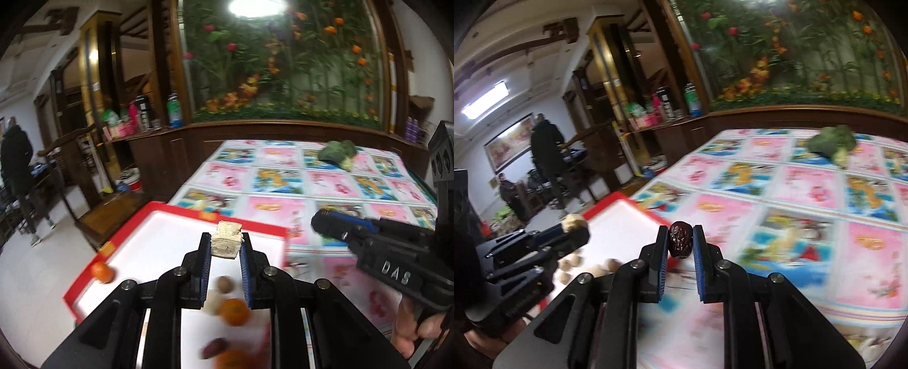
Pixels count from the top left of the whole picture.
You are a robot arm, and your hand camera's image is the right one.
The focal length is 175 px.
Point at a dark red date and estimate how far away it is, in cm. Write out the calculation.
Pixel: (680, 240)
Endpoints: (680, 221), (680, 259)
Size in pixels = 259 - 221 = 38 px
True size: about 2.6 cm
Depth = focal length * true size / size in pixels = 175 * 2.6 / 38 = 12.0 cm
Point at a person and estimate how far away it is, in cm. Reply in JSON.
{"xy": [546, 159], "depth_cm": 203.8}
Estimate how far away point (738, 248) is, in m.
0.217
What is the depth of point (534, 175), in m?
2.621
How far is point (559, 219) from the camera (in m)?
2.315
